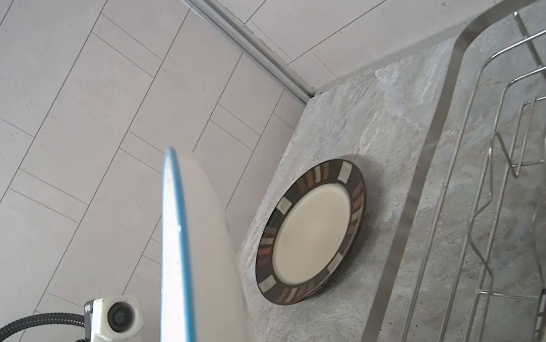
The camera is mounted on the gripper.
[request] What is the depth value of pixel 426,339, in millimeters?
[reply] roughly 306 millimeters
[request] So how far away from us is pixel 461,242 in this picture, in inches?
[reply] roughly 13.3 inches
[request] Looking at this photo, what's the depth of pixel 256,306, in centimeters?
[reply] roughly 53.6 centimeters
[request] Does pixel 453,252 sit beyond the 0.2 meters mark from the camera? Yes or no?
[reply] yes
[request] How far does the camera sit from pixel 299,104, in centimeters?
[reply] roughly 86.3 centimeters
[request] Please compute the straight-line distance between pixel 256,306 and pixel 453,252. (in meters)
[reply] roughly 0.313 meters
